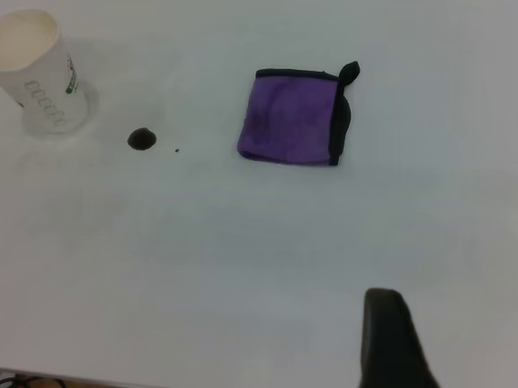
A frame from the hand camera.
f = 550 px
how wide would u say the stain is
A) 1.3 cm
B) 5.9 cm
C) 12.4 cm
D) 2.8 cm
D)
Quick one: depth of the cup?
A) 37.2 cm
B) 26.4 cm
C) 52.4 cm
C)
For this image, determine the depth of the rag.
A) 59.5 cm
B) 114.3 cm
C) 219.4 cm
A)
